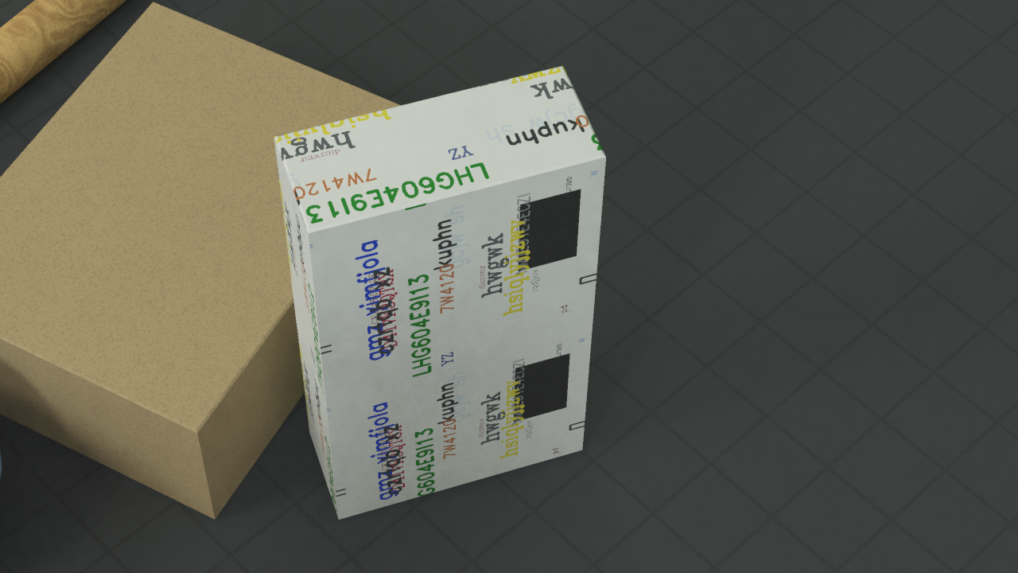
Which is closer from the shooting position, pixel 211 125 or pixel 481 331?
pixel 481 331

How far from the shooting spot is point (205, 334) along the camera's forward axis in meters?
0.743

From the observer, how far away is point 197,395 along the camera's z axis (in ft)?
2.387

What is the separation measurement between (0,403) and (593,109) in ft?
0.913

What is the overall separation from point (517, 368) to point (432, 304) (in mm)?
60

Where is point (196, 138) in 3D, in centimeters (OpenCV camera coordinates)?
(-12.0, -5.7, 79.6)

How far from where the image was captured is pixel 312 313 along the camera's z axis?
672 mm

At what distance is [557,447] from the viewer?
2.560 feet

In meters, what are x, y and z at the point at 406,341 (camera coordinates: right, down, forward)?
(-0.034, 0.018, 0.691)

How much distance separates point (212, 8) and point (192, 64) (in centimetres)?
10.8

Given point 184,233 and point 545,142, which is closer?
point 545,142

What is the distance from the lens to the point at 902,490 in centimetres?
78.0

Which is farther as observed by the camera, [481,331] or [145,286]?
[145,286]

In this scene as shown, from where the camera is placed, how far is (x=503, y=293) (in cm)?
68.7

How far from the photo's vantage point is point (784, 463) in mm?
787

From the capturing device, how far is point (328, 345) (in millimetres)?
678

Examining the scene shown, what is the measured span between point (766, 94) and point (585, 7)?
92 millimetres
